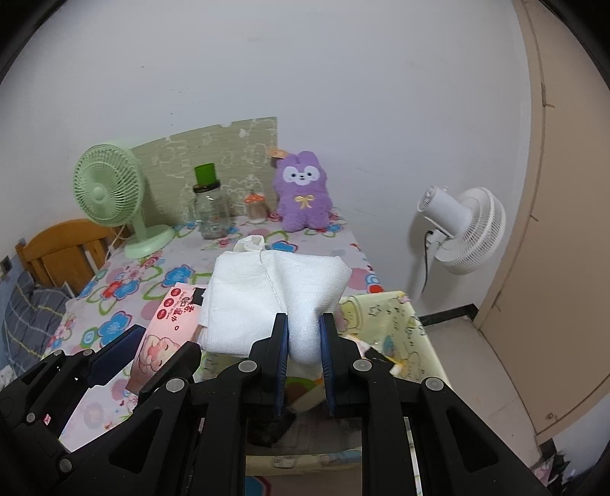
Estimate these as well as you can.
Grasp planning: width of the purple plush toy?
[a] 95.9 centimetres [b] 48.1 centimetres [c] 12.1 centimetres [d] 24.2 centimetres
c

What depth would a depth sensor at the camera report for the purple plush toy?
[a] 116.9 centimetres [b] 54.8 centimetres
b

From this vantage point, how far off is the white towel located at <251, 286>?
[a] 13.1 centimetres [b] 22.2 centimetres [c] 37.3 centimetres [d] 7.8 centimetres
a

